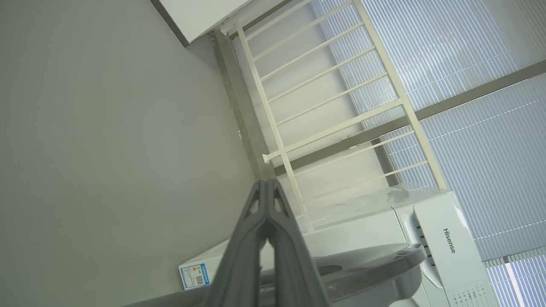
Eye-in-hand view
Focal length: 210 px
Which one's further back, the point at (171, 125) or the white railing @ (324, 107)?
(A) the point at (171, 125)
(B) the white railing @ (324, 107)

B

Find the distance between the point at (438, 59) and the camera.
(A) 40.3 inches
(B) 85.2 inches

A

For this image, determine the depth of the point at (449, 68).
(A) 39.7 inches
(B) 18.4 inches

A

Need depth of the point at (449, 259) from the camera.
(A) 4.5 inches
(B) 10.5 inches
(C) 16.0 inches
(D) 6.9 inches

C

Does the point at (339, 172) fall at a range of less than 25 inches from the camera?
(A) Yes
(B) No

B

Determine whether the point at (203, 244) or the point at (423, 40) is closer to the camera.
(A) the point at (423, 40)
(B) the point at (203, 244)

B

how far away is the white railing @ (324, 107) from the point at (438, 59)
(A) 179.2 inches
(B) 46.9 inches
(C) 24.0 inches
(D) 91.6 inches

C

